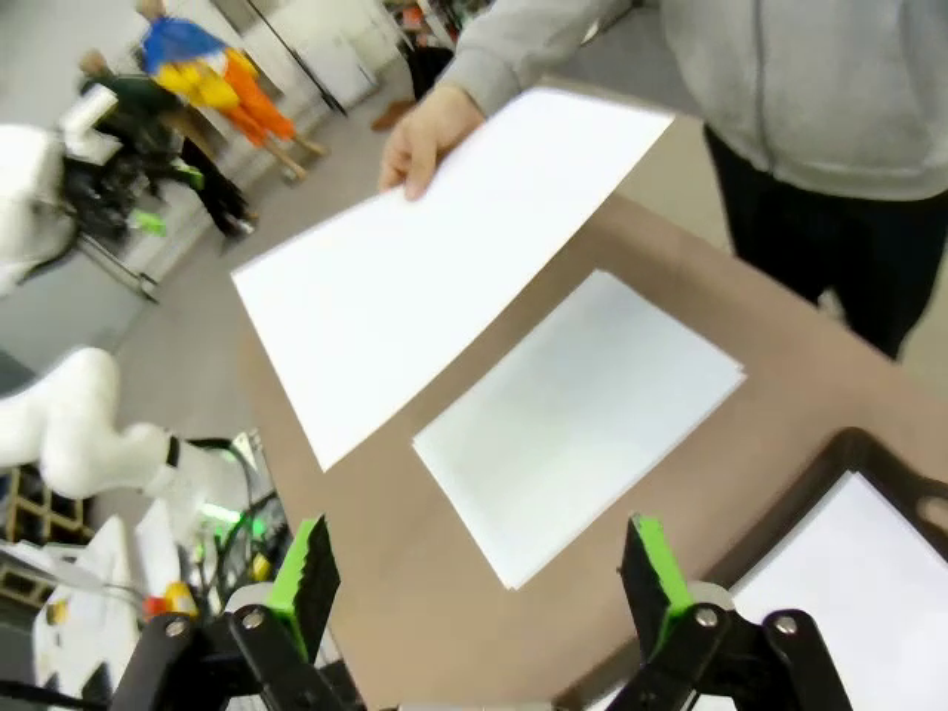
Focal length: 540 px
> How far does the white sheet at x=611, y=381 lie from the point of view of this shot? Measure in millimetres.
523
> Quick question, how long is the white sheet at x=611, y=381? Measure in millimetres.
295
